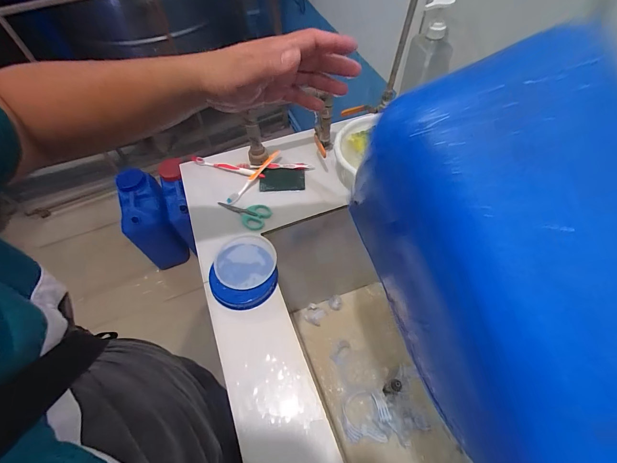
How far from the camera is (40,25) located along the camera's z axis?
46.07 inches

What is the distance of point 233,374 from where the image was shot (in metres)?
0.462

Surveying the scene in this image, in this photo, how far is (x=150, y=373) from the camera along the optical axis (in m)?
0.351

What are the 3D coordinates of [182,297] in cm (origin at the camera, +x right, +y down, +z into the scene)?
(-61.4, 32.2, 147.5)

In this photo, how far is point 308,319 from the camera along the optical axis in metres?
0.920

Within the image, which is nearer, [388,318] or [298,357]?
[298,357]

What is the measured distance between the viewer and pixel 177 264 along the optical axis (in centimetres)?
155.5

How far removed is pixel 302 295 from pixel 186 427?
584mm

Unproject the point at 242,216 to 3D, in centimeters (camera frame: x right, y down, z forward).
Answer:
(-14.0, -3.1, 64.2)

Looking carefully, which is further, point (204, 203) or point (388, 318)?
point (388, 318)

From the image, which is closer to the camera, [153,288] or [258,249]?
[258,249]

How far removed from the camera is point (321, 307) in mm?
937

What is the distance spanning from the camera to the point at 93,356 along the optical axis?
31.1 cm

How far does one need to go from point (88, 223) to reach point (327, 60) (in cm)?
195.6

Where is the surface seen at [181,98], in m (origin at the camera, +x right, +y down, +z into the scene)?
(-0.140, -0.145, 0.330)

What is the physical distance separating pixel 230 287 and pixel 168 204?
96.5cm

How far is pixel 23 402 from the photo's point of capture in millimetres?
214

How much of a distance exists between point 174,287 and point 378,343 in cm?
107.7

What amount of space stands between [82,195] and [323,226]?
1.801m

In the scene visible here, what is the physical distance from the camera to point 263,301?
0.542 metres

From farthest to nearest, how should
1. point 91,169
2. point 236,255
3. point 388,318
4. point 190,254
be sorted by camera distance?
point 91,169 → point 190,254 → point 388,318 → point 236,255

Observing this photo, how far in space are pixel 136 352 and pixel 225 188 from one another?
403mm

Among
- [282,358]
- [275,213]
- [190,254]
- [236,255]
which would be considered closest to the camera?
[282,358]
